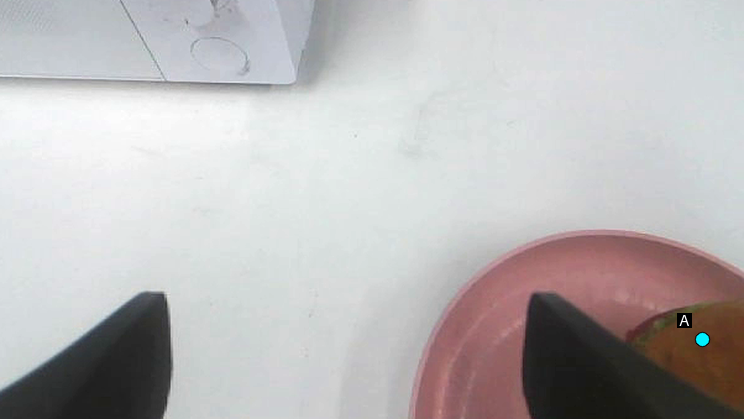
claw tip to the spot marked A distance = 19 cm
